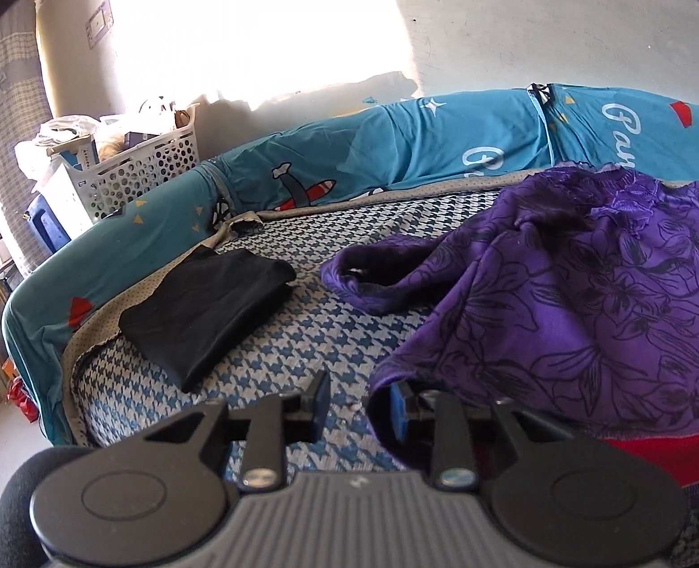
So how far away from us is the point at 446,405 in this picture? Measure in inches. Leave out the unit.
3.5
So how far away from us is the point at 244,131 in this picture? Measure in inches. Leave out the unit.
29.9
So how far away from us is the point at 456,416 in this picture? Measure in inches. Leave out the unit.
3.2
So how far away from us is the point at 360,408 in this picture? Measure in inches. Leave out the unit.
9.3
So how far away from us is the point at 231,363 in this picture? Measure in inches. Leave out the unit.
12.3
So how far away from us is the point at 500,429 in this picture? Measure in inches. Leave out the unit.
2.9
